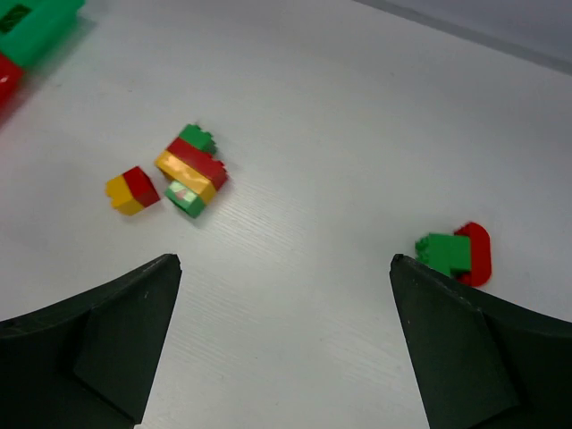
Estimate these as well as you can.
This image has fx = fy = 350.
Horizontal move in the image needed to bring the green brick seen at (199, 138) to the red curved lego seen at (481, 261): right.
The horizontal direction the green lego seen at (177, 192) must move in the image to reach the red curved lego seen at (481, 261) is right.
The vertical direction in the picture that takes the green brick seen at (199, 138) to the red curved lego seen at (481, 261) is down.
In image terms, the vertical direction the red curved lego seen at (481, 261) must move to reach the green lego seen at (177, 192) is up.
